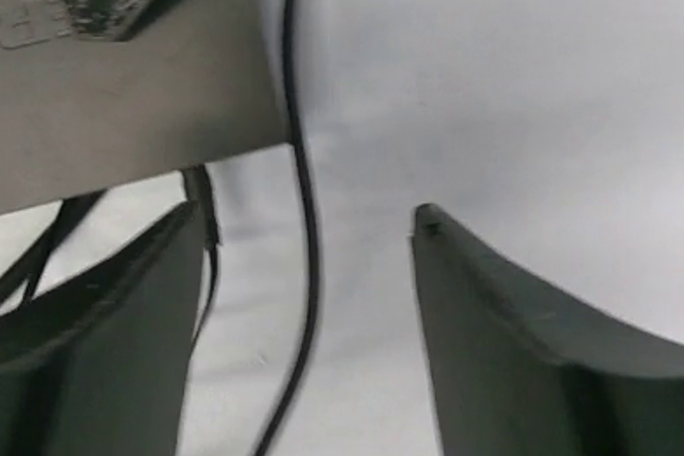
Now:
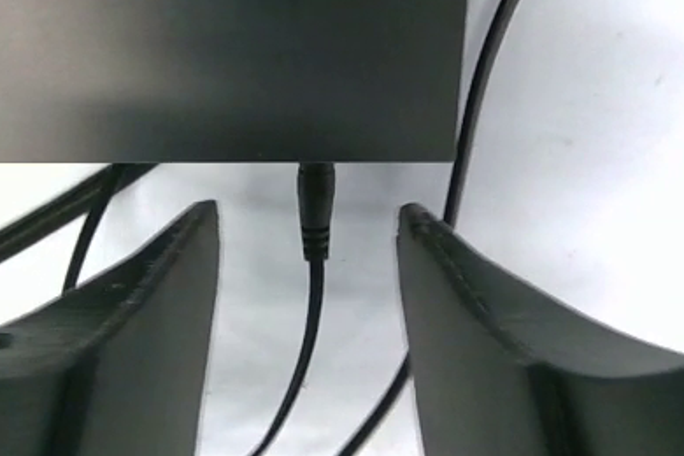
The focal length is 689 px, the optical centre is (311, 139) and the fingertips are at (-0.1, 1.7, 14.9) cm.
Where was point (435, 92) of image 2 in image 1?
[256, 87]
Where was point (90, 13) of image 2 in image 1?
out of view
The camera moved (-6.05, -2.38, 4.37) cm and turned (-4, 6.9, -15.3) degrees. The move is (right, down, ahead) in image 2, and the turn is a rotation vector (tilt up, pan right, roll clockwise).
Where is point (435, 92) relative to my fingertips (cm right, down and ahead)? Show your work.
Match in image 1: (256, 87)
Lens distortion: small
Without the rotation = (256, 87) rotated by (4, -6.9, 15.3) degrees = (194, 13)
Disparity in x = 194 - 435 = -241 px
Pixels from centre = 194 - 311 = -117 px
Depth = (focal length * move right - pixels from centre * move ahead) / disparity = (689 * (-6.05) - (-117) * 4.37) / (-241) = (-4168.45 - (-511.29)) / (-241) = -3657.16 / (-241) = 15.2 cm
Right of the camera = (x - centre x) * depth / focal length = (435 - 311) * 15.2 / 689 = 2.7 cm
Down from the camera = (y - centre y) * depth / focal length = (92 - 139) * 15.2 / 689 = -1.0 cm
Offset = (right, down, depth) - fingertips = (2.7, -1.0, 15.2) - (-0.1, 1.7, 14.9) = (2.8, -2.7, 0.3) cm
Between the fingers? no
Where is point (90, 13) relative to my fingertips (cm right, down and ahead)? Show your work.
Match in image 1: out of view, so can't triangulate
Estimated depth: about 13.4 cm
Right of the camera = (x - centre x) * depth / focal length = (90 - 311) * 13.4 / 689 = -4.3 cm
Down from the camera = (y - centre y) * depth / focal length = (13 - 139) * 13.4 / 689 = -2.5 cm
Offset = (right, down, depth) - fingertips = (-4.3, -2.5, 13.4) - (-0.1, 1.7, 14.9) = (-4.2, -4.2, -1.5) cm
Between the fingers? no
